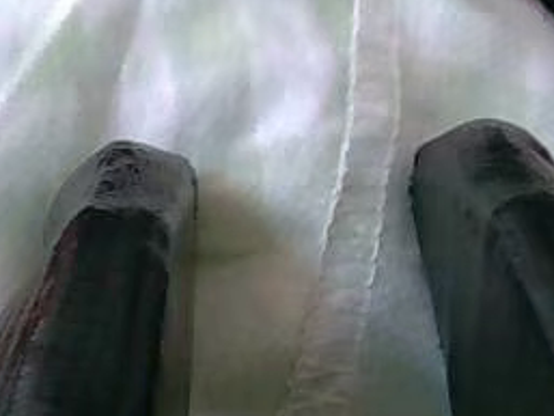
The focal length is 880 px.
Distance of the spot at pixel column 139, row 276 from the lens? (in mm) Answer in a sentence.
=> In this image, the depth of the spot at pixel column 139, row 276 is roughly 70 mm.
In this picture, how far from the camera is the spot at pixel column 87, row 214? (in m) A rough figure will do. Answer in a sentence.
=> The distance between the lens and the spot at pixel column 87, row 214 is 0.08 m.
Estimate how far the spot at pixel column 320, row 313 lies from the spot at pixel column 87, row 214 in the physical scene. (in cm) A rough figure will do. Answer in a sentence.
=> The distance from the spot at pixel column 87, row 214 to the spot at pixel column 320, row 313 is 3 cm.
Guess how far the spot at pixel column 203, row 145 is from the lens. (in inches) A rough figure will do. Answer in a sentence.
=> In camera coordinates, the spot at pixel column 203, row 145 has a depth of 4 in.
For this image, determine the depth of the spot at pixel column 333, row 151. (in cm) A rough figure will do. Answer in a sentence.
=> Measured from the camera, the spot at pixel column 333, row 151 is 11 cm away.
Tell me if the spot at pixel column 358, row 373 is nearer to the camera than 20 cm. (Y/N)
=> Y
